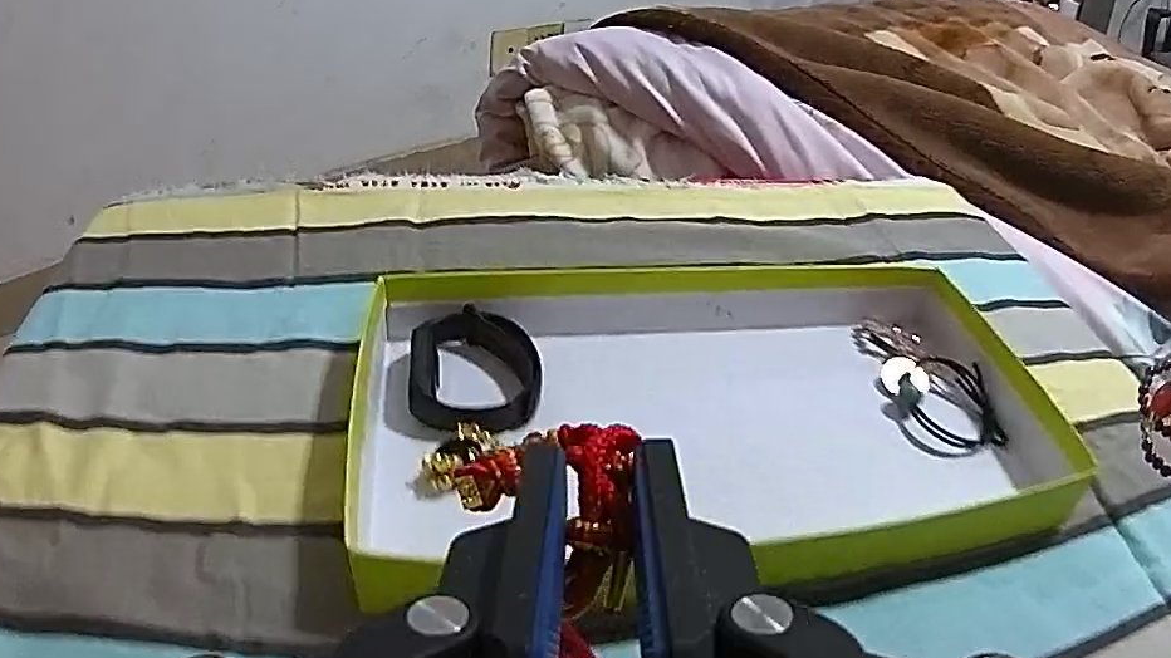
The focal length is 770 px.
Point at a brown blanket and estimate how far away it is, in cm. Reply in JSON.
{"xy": [1111, 157], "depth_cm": 65.8}
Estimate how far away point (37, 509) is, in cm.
22.5
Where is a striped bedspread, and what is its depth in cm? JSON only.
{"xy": [135, 502], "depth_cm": 23.9}
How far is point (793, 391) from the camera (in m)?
0.332
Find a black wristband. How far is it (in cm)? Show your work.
Pixel: (490, 333)
Edges: (410, 367), (540, 367)
Size in pixels = 540 - 410 = 130 px
Real size ≈ 5.3 cm
Distance = focal length * real size / size in pixels = 770 * 5.3 / 130 = 31.4 cm
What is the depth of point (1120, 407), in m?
0.326
